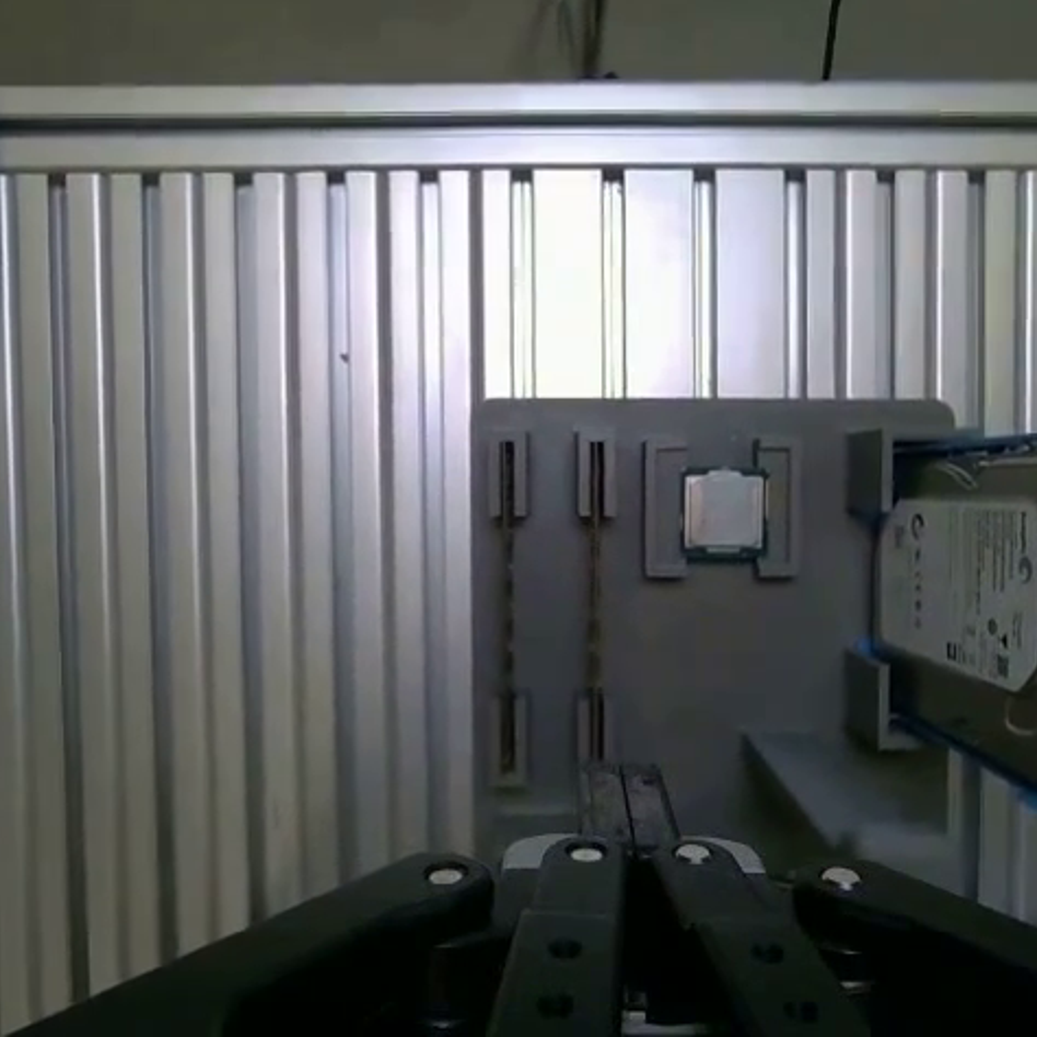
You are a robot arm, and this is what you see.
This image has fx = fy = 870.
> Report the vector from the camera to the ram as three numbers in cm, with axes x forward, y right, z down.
(36.7, 1.7, 4.1)
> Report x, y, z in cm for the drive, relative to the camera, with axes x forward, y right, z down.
(26.8, 14.0, 3.1)
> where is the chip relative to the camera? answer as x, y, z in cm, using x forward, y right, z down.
(35.7, 6.9, -0.3)
